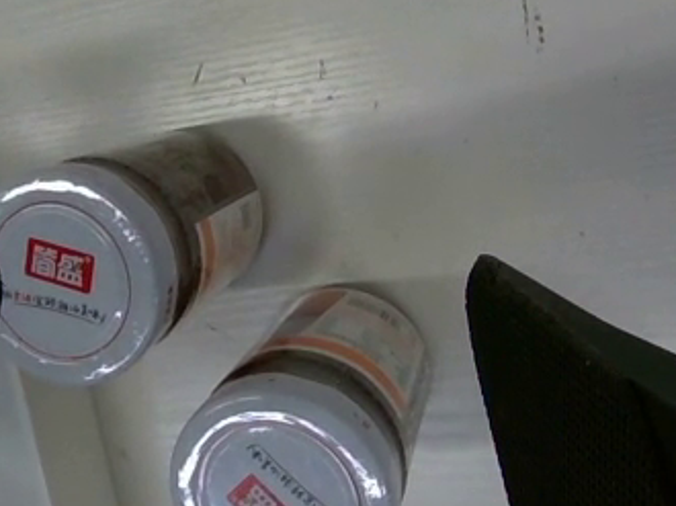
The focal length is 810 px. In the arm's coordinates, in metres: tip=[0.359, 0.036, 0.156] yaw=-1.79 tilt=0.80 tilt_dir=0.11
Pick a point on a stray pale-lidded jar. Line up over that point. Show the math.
Stray pale-lidded jar: pixel (109, 244)
Going straight down, the gripper lands at: (376, 173)
Offset right in the picture ≈ -0.052 m
Offset up in the picture ≈ -0.009 m
Picture right, in the arm's axes = (cos(yaw), sin(yaw)) = (cos(-1.79), sin(-1.79)) = (-0.217, -0.976)
Picture up, in the arm's axes = (-sin(yaw), cos(yaw)) = (0.976, -0.217)
Move = offset right × picture right + offset up × picture up = -0.052 × (-0.217, -0.976) + (-0.009) × (0.976, -0.217) = (0.003, 0.053) m
Target = tip + move = (0.359, 0.036) + (0.003, 0.053) = (0.362, 0.089) m
Distance to move = √(0.003² + 0.053²) = 0.053 m
Already lined up (within 0.02 m)? 0.053 ≥ 0.02, so no
